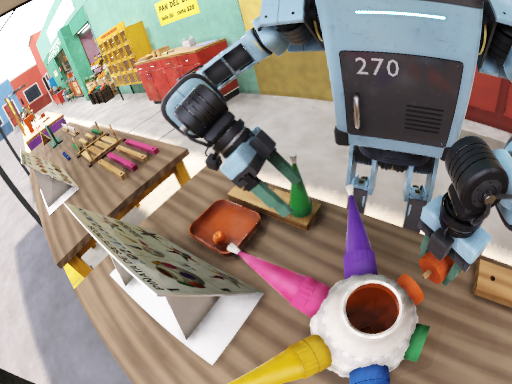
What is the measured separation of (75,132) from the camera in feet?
6.048

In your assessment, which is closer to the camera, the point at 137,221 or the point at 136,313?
the point at 136,313

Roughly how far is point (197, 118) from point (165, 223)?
47.7 centimetres

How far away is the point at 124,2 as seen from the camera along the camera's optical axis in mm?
3778

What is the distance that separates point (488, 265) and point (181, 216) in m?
0.842

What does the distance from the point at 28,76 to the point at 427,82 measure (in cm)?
2395.1

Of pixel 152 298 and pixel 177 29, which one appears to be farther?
pixel 177 29

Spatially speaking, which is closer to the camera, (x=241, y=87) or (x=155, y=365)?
(x=155, y=365)

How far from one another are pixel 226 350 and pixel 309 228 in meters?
0.352

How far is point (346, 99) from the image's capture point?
0.557 metres

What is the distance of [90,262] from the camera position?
71.08 inches

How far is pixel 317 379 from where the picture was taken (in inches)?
14.64

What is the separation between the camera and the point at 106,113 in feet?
17.228

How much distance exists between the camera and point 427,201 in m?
0.709

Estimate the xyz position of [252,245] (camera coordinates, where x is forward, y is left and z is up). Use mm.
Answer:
(638, 9, -134)

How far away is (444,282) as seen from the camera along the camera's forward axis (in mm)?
341

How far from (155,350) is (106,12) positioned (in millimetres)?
6774

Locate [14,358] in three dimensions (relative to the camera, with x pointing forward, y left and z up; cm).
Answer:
(113.1, 198.0, -136.5)

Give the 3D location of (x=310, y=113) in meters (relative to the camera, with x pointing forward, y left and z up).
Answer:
(2.808, -0.619, 0.891)

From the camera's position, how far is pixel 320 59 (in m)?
2.650

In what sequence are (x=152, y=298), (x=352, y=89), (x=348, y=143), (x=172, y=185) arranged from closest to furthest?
(x=352, y=89), (x=152, y=298), (x=348, y=143), (x=172, y=185)

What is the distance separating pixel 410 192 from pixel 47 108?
65.716ft

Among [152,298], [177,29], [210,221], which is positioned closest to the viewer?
[152,298]
